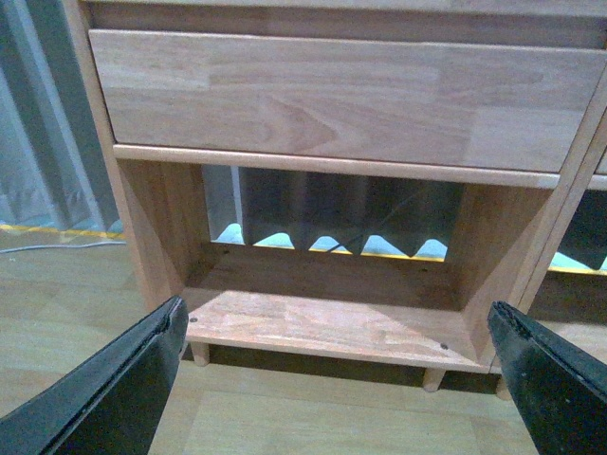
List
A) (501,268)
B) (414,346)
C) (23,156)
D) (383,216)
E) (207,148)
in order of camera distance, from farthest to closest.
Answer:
(23,156) → (383,216) → (414,346) → (501,268) → (207,148)

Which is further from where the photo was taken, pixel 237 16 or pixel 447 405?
pixel 447 405

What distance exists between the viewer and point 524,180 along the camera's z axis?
1.443 feet

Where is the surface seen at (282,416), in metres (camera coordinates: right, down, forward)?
(-0.039, 0.339, 0.694)

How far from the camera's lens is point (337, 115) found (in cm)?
42.7

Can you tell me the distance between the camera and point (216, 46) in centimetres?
40.1

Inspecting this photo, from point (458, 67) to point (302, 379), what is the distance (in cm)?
62.9

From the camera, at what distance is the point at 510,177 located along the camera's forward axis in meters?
0.440

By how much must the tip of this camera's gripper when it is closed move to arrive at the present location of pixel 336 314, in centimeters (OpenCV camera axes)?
(5.6, 13.9, 64.7)

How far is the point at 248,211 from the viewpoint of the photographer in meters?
0.924

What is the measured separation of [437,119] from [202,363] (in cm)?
63.5

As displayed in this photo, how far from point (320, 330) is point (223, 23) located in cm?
52.3

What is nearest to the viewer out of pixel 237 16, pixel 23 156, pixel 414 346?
pixel 237 16

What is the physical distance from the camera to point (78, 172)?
3.379 feet

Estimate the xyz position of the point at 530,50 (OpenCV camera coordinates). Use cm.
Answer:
(22.4, -18.0, 36.9)

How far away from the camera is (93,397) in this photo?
0.065 meters

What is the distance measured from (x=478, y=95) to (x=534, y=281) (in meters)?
0.281

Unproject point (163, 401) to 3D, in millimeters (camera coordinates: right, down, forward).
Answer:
(-33, 40, 90)

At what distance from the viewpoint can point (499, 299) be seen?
57.4 cm

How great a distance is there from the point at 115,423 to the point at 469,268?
2.308ft

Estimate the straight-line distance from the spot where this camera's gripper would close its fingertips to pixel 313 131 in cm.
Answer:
36.6

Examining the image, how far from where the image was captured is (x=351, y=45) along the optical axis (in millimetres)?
385

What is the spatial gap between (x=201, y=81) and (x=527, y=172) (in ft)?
1.279

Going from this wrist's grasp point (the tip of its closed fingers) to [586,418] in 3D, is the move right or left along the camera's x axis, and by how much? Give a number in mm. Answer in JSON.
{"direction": "right", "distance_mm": 45}

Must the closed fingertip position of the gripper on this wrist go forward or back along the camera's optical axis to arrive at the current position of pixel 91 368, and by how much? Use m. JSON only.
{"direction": "back", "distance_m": 0.029}

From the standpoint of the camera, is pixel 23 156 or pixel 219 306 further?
pixel 23 156
